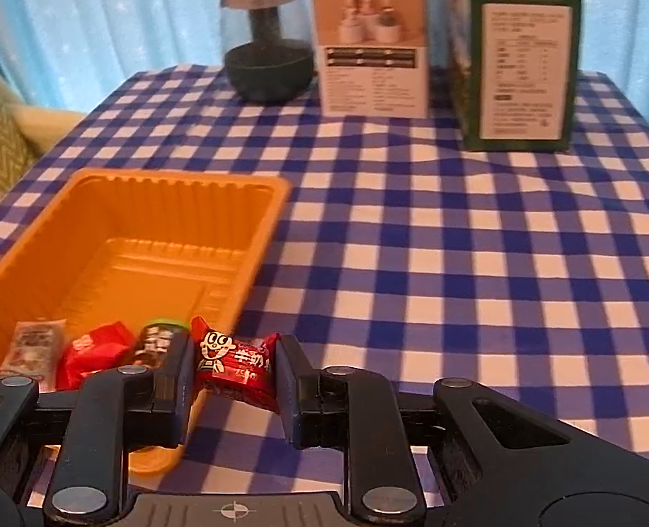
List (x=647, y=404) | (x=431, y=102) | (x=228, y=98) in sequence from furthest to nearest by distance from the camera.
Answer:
(x=228, y=98)
(x=431, y=102)
(x=647, y=404)

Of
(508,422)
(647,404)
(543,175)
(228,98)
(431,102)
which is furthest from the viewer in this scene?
(228,98)

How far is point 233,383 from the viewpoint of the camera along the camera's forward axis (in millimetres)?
133

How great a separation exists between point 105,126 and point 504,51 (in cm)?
53.0

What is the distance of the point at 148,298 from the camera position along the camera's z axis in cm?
43.4

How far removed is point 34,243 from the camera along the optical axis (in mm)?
404

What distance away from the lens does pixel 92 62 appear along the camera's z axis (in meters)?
1.188

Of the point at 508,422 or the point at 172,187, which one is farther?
the point at 172,187

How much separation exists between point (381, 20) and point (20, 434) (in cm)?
58.8

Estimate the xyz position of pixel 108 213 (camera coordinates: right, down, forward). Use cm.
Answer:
(-20.7, -4.7, 47.9)

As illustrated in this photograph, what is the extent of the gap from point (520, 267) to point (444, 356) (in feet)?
0.381

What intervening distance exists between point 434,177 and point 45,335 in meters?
0.394

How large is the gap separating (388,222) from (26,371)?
1.090ft

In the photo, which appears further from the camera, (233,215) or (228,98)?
(228,98)

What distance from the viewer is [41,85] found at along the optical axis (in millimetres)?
1306

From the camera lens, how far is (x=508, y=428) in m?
0.083

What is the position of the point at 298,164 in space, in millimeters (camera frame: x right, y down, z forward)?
(-28, -108, 572)

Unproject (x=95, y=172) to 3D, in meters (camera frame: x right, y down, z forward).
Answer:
(-0.216, -0.085, 0.464)

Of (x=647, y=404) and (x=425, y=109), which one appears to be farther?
(x=425, y=109)

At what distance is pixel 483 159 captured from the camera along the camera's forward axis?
1.812 ft

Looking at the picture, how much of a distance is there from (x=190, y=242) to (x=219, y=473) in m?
0.232

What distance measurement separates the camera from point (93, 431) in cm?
7.0

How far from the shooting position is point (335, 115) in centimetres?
64.9
